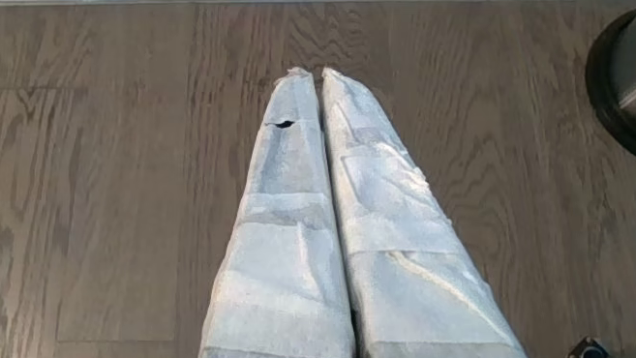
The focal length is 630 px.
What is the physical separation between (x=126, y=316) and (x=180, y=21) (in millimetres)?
383

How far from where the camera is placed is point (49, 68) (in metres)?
0.780

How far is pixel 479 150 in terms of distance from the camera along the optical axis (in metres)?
0.784

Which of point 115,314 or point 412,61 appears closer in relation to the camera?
point 115,314

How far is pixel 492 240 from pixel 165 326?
1.252 ft

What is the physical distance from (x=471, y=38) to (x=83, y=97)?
1.668 ft

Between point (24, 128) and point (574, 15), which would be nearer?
point (24, 128)

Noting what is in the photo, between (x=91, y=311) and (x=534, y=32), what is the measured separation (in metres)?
0.652

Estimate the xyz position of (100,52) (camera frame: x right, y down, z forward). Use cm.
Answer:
(-28.7, -16.5, 79.2)

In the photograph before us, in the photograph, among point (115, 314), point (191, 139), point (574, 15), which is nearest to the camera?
point (115, 314)

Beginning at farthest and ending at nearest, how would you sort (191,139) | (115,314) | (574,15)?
(574,15)
(191,139)
(115,314)

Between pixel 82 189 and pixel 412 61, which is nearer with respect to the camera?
pixel 82 189

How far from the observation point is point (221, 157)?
2.487ft

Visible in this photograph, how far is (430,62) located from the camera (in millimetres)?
819

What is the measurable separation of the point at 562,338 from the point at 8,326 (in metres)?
0.606

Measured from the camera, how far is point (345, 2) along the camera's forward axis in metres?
0.840

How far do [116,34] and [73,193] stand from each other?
0.727 ft

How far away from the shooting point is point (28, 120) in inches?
29.75

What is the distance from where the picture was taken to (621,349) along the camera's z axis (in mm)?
722

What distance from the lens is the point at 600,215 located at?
768 millimetres

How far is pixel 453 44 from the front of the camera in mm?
828

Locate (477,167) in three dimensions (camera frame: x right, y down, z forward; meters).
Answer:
(0.188, -0.015, 0.776)

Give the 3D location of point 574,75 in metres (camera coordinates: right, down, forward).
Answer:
(0.324, -0.133, 0.826)
